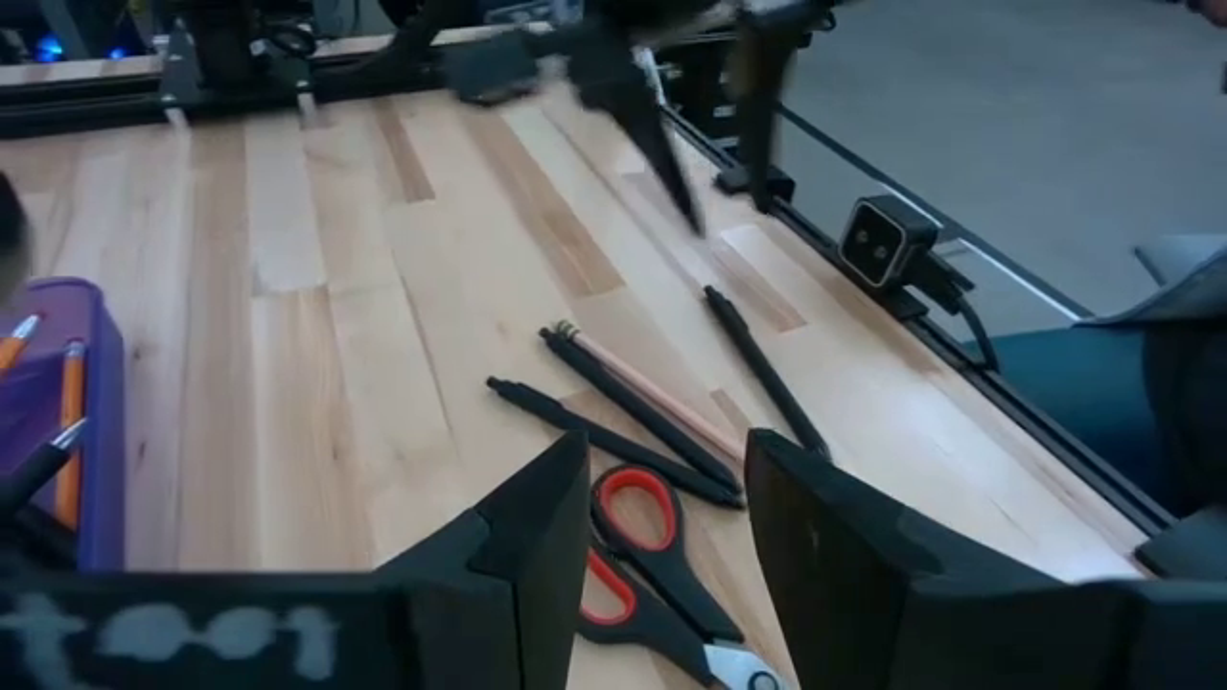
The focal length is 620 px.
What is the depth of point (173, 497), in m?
0.273
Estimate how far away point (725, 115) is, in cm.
78.1
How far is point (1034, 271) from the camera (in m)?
1.866
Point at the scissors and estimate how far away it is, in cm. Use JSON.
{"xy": [683, 625], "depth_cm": 23.3}
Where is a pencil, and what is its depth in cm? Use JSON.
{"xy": [73, 353], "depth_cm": 31.9}
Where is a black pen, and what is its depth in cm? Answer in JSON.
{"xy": [512, 391], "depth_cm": 32.1}
